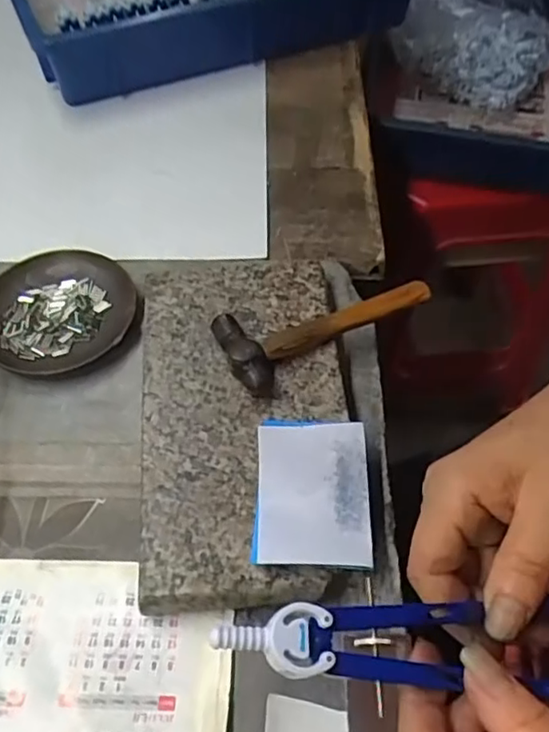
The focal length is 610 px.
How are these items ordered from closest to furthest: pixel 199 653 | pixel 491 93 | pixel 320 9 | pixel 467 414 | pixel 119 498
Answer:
1. pixel 199 653
2. pixel 119 498
3. pixel 320 9
4. pixel 491 93
5. pixel 467 414

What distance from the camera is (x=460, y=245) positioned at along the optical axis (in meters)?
0.821

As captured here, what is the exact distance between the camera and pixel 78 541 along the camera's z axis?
0.373 m

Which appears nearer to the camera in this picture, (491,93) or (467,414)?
(491,93)

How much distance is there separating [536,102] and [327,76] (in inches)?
14.16

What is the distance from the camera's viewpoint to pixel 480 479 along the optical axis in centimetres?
25.4

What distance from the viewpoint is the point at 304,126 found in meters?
0.645

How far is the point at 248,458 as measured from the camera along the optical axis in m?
0.377

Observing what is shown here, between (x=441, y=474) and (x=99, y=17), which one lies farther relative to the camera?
(x=99, y=17)

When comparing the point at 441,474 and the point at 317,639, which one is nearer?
the point at 317,639

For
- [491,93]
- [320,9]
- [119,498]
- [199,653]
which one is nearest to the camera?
[199,653]

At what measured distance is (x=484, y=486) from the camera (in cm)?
25.3

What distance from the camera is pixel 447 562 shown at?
251 mm

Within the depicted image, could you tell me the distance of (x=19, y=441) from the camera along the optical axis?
16.31 inches

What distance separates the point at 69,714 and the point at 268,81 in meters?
0.619

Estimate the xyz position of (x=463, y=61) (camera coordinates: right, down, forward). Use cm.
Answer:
(25.8, -41.7, 85.7)

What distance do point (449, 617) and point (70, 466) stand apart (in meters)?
0.261

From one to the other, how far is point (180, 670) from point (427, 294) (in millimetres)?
292

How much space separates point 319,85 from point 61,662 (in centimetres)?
59.6

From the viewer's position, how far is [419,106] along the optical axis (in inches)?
33.98

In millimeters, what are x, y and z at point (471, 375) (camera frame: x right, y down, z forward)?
(322, 16, 1016)

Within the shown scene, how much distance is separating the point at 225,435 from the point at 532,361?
791 millimetres

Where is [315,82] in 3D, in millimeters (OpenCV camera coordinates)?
(44, -308, 675)
